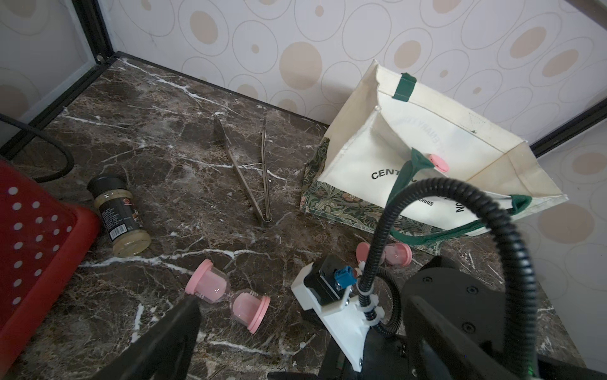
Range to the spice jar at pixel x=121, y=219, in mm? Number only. 269
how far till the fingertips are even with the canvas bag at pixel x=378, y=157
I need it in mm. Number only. 235
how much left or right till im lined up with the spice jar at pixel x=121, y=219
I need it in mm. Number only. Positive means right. -227
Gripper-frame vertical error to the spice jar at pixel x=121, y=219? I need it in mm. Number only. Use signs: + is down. +66
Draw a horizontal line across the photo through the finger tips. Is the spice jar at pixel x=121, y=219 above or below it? above
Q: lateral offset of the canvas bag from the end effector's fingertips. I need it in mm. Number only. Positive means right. +113
